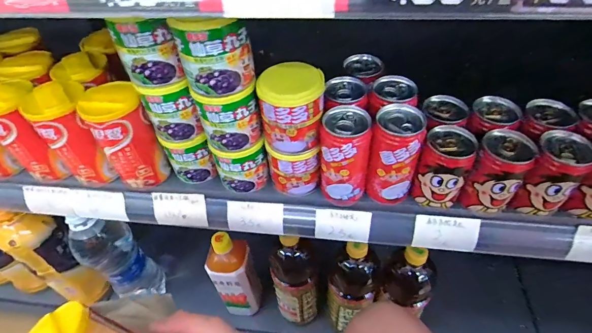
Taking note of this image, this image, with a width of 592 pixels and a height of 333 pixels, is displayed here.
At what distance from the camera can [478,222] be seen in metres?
0.387

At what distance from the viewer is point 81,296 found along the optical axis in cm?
70.6

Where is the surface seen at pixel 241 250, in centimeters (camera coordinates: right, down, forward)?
(-9.7, 15.0, 60.7)

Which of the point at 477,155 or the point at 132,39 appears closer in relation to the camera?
the point at 132,39

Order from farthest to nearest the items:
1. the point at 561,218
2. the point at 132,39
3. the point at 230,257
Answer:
the point at 230,257, the point at 561,218, the point at 132,39

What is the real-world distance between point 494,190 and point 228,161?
0.945ft

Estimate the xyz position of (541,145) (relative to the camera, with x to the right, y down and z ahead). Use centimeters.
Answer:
(24.7, -2.1, 34.0)

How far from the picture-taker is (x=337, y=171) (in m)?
0.361

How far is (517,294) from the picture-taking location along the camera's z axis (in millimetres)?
651

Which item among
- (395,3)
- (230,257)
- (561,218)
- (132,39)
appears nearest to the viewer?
(395,3)

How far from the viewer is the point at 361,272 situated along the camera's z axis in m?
0.536

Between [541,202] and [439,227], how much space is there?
0.105m

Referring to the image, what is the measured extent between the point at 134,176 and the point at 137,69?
151mm

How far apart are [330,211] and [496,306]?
20.38 inches

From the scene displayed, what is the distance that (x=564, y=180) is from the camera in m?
0.338

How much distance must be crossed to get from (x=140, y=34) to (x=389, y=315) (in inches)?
15.39

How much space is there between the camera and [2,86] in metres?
0.397

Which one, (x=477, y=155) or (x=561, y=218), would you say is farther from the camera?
(x=561, y=218)

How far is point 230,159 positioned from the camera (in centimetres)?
38.5

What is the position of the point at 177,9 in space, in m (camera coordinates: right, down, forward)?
(-0.077, -0.102, 0.220)

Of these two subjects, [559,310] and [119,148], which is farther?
[559,310]

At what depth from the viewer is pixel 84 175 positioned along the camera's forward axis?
16.81 inches

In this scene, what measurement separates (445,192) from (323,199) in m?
0.137
